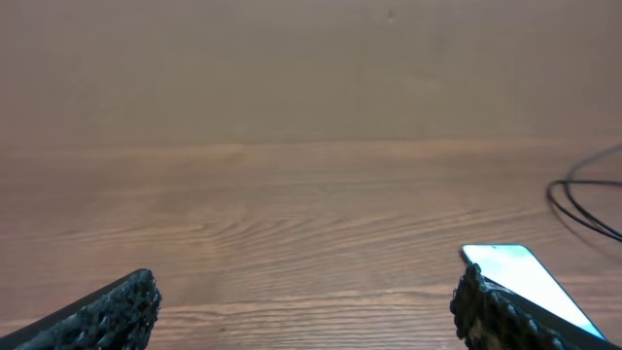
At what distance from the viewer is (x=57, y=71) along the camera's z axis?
52.9 cm

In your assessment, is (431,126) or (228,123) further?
(431,126)

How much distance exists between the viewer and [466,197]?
1.504 ft

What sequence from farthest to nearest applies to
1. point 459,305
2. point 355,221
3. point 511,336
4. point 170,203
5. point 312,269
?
point 170,203, point 355,221, point 312,269, point 459,305, point 511,336

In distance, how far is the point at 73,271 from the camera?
0.322 metres

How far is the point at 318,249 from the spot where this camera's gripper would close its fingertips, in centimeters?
26.8

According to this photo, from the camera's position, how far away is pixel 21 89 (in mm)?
538

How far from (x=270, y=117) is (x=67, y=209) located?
1.141 ft

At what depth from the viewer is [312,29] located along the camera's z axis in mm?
541

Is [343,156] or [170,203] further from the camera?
[343,156]

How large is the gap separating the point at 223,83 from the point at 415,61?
356mm

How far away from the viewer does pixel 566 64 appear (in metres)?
0.619

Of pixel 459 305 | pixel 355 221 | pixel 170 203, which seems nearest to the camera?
pixel 459 305

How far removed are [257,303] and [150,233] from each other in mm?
172

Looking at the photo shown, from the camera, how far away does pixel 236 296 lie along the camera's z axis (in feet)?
0.984

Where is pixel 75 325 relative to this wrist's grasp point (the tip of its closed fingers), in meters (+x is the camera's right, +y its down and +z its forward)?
(-0.047, -0.003, -0.031)

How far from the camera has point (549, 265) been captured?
0.341 m

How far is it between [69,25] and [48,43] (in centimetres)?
4.9

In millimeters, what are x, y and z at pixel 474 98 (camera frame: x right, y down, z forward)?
(328, -155, 633)

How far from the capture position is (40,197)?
440 mm

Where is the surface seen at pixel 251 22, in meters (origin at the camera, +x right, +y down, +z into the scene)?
(-0.101, -0.255, 0.525)

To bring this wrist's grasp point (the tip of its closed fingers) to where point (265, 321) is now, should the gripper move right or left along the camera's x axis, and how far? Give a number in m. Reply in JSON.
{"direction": "left", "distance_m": 0.040}

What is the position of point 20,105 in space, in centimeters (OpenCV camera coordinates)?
(-51.2, -12.3, 55.0)

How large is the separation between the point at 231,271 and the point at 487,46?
595mm

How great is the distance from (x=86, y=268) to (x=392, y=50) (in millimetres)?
558

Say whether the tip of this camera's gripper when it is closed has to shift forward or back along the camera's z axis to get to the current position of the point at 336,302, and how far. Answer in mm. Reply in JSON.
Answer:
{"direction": "forward", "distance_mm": 200}

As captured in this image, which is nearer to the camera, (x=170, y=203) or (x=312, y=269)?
(x=312, y=269)
